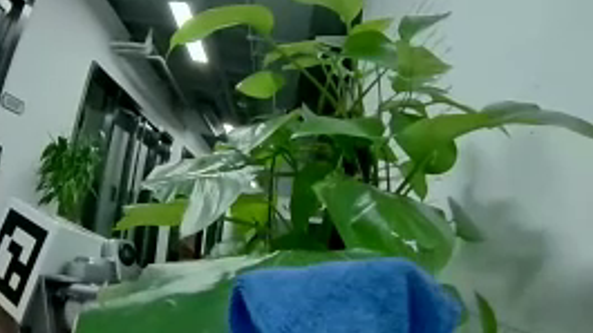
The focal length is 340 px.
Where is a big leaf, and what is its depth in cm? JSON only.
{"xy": [368, 217], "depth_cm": 30.0}
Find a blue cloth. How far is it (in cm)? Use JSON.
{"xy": [339, 331], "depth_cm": 8.5}
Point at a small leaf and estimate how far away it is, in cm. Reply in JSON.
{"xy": [260, 86], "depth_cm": 54.7}
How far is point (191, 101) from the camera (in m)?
5.022
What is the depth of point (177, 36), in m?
0.430
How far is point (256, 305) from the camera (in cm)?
9.7
